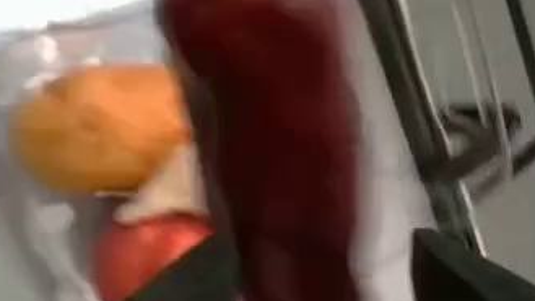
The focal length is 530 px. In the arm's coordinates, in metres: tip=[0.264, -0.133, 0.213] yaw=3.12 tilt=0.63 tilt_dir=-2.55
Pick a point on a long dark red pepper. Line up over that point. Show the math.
Long dark red pepper: pixel (272, 147)
Going straight down, the gripper lands at: (323, 255)
Offset right in the picture ≈ -0.012 m
Offset up in the picture ≈ 0.023 m
Picture right, in the arm's axes = (cos(yaw), sin(yaw)) = (cos(3.12), sin(3.12)) = (-1.000, 0.022)
Picture up, in the arm's axes = (-sin(yaw), cos(yaw)) = (-0.022, -1.000)
Move = offset right × picture right + offset up × picture up = -0.012 × (-1.000, 0.022) + 0.023 × (-0.022, -1.000) = (0.011, -0.023) m
New position = tip + move = (0.264, -0.133) + (0.011, -0.023) = (0.275, -0.156) m
Length of the move = √(0.011² + (-0.023)²) = 0.025 m
Lined up already (within 0.02 m)? 0.025 ≥ 0.02, so no
